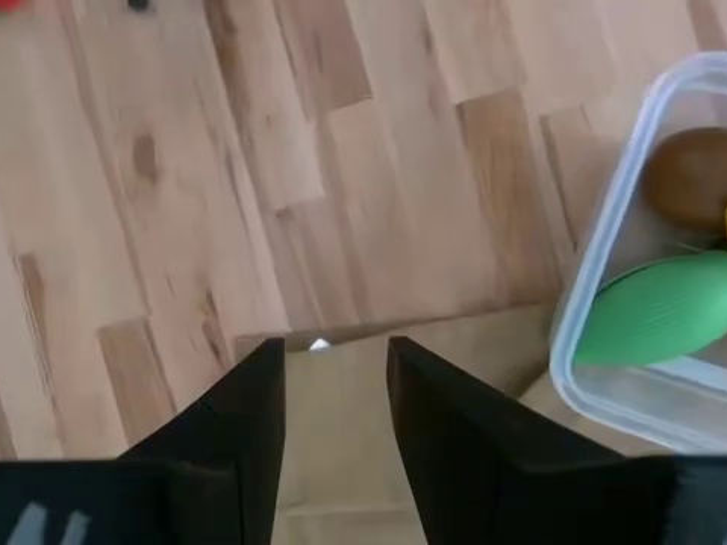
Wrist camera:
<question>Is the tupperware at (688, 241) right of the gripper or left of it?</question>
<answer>Going by the photo, right.</answer>
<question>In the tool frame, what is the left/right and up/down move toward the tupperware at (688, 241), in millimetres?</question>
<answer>You'd move 205 millimetres to the right and 22 millimetres down.</answer>
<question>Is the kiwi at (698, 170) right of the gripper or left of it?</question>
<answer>Going by the photo, right.</answer>
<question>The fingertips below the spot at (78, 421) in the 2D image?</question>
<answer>No.</answer>
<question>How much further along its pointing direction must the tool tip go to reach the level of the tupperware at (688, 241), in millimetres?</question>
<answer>Roughly 162 millimetres.</answer>
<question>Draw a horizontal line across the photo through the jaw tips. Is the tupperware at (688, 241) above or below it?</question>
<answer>The tupperware at (688, 241) appears above the jaw tips in the photo.</answer>
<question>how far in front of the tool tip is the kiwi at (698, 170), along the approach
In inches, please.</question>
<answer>5.5 inches from the fingertips.</answer>
